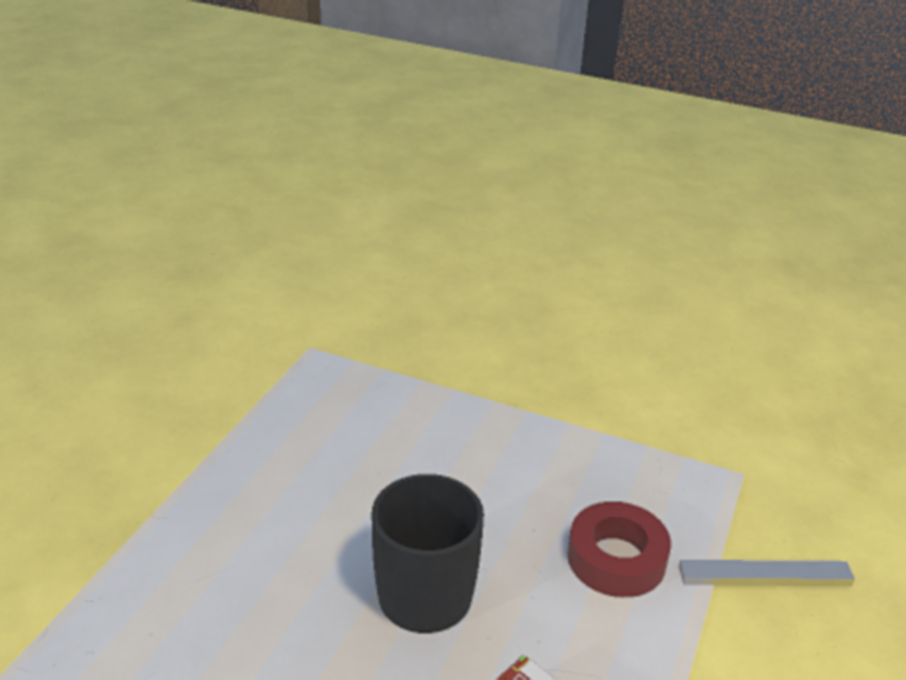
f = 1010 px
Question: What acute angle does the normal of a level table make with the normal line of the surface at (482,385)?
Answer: 1 deg.

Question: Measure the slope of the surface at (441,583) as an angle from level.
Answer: 88 deg.

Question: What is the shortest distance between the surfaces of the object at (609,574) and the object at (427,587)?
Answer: 5.9 centimetres.

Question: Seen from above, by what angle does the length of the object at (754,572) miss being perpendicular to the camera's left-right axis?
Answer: 87 deg.

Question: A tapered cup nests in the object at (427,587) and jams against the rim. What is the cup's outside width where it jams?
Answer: 5.4 centimetres.

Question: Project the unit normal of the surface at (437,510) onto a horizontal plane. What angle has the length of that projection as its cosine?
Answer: 1 deg.

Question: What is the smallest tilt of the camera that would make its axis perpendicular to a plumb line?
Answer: 35 deg.

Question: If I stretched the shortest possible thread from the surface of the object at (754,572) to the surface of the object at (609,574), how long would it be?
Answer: 0.7 centimetres.

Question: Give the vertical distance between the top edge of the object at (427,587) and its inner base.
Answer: 6.2 centimetres.

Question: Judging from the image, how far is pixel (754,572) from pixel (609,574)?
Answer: 8.9 centimetres.

